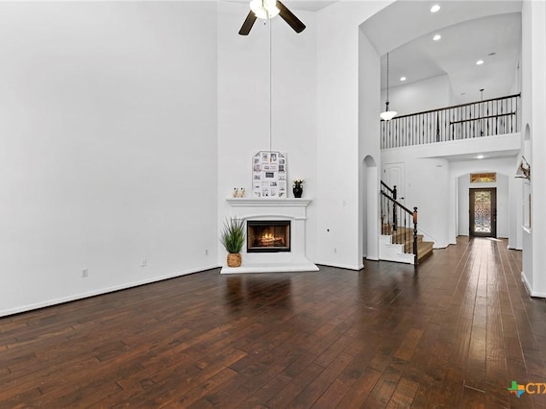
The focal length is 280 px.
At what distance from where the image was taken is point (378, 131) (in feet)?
22.2

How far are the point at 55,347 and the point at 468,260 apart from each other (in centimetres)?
769

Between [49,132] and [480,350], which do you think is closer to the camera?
[480,350]

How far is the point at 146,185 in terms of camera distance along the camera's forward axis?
4.80 meters

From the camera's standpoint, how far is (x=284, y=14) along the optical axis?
391 cm

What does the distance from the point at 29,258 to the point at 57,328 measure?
44.3 inches

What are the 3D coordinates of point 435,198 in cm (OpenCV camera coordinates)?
(503, -20, 837)

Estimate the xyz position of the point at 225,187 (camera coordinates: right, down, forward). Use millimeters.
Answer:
(-1004, -359, 5930)

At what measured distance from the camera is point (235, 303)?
12.3 feet

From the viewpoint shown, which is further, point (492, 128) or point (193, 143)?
point (492, 128)

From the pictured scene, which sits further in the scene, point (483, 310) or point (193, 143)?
point (193, 143)

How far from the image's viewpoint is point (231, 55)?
19.5 ft

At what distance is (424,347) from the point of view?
252 centimetres

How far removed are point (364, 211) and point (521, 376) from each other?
4.82 meters

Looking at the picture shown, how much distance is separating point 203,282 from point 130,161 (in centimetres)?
234

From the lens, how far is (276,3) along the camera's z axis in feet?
11.9

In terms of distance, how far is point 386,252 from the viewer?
6.41 meters

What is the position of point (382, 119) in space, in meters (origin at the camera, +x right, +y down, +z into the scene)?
(3.44, -2.68, 8.59)

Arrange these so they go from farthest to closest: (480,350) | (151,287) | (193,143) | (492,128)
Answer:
(492,128) → (193,143) → (151,287) → (480,350)

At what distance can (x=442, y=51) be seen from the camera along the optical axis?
7.91m

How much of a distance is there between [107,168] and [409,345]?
4.60 metres

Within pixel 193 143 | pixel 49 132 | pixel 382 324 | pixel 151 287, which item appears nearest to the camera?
pixel 382 324

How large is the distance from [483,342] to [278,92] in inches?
218
